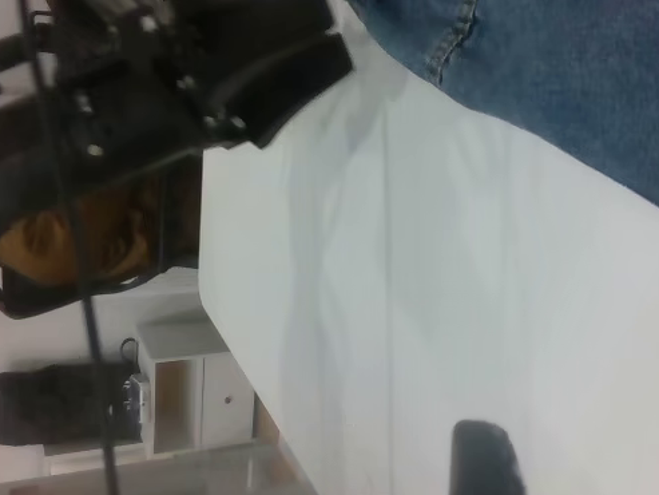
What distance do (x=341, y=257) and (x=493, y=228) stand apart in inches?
6.33

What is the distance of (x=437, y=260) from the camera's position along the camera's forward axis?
0.388 m

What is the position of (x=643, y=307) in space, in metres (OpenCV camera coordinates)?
(0.104, 0.020, 0.269)

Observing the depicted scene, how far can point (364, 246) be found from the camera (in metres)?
0.462

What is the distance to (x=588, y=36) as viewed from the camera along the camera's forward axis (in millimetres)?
260

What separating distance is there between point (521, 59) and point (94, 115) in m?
0.169

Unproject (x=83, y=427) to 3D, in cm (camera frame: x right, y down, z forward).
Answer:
(-86.9, 63.7, 291.0)

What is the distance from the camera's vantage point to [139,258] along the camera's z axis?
78.38 inches

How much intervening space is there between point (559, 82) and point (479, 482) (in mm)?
200

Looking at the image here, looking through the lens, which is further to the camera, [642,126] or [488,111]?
[488,111]

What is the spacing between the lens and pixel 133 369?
2980mm

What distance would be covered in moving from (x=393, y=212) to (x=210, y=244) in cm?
36.8

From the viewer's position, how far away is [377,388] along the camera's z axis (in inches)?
17.98

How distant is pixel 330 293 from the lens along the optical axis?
0.511 m

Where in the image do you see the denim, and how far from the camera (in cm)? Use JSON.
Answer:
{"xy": [624, 79], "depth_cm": 24.9}

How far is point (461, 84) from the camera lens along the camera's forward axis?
0.331 m

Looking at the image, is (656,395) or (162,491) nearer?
(656,395)

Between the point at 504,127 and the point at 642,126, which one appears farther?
the point at 504,127
